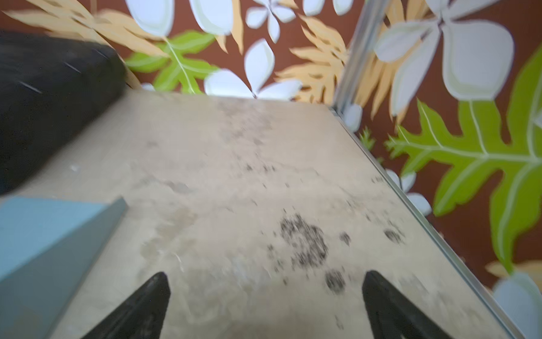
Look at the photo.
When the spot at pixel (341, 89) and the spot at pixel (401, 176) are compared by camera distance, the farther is the spot at pixel (341, 89).
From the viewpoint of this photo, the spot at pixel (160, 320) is 9 cm away.
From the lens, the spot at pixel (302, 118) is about 42 cm away.
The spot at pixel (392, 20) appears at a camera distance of 40 cm.
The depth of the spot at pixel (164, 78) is 43 cm.
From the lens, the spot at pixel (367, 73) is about 47 cm away.
